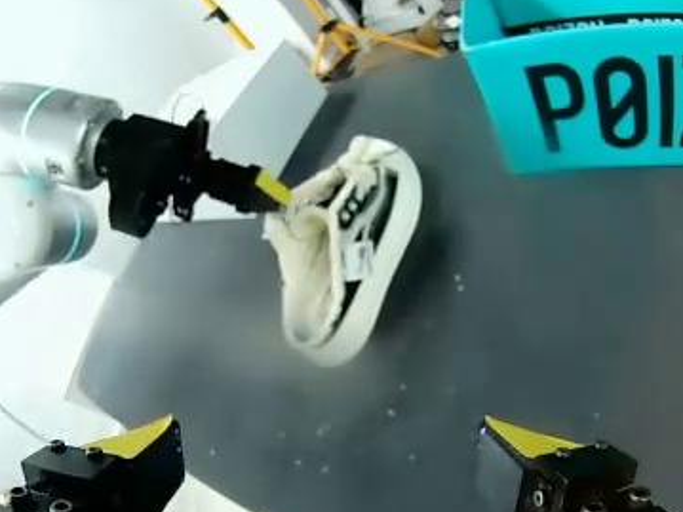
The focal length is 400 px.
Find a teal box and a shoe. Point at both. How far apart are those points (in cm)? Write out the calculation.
Teal box: at (621, 48), depth ≈ 20.7 cm
Shoe: at (345, 229), depth ≈ 36.3 cm
Offset across the image ≈ 24.6 cm
Depth offset = 36.3 − 20.7 = 15.6 cm
Total distance = √(offset across the image² + depth offset²) = √(24.6² + 15.6²) = 29.1 cm
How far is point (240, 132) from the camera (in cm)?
55.6
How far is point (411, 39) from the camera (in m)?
2.02
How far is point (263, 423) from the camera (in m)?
0.40
